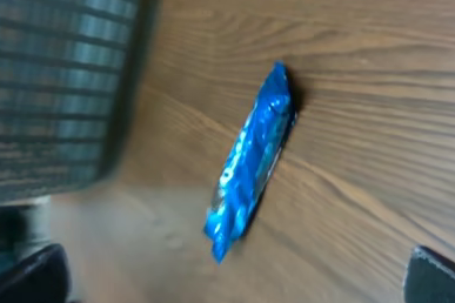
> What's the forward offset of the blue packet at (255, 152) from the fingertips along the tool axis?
230 mm.
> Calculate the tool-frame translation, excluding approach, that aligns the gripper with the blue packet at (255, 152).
17 mm to the right / 92 mm down.
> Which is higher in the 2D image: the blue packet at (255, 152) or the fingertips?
The blue packet at (255, 152).
